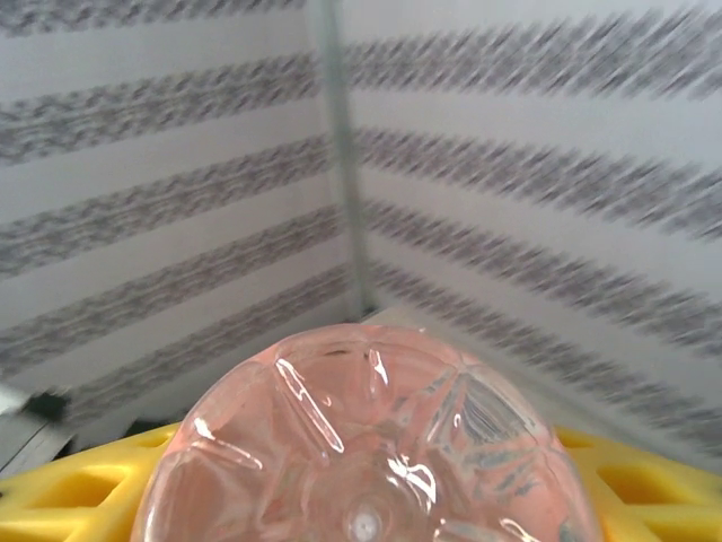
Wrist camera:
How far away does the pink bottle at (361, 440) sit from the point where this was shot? About 7.5 cm
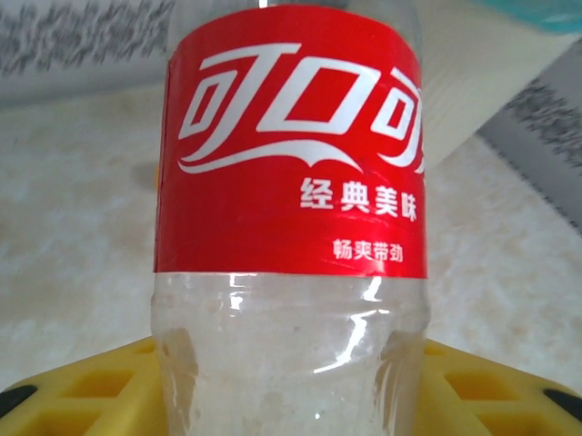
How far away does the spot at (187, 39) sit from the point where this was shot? About 6.9 cm
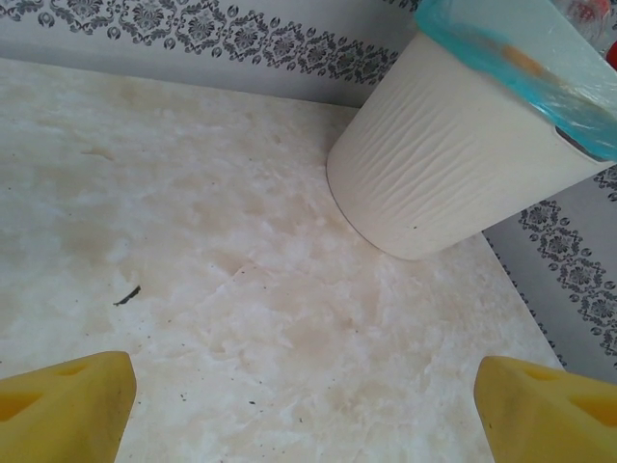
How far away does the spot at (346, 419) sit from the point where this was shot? About 36.0 cm
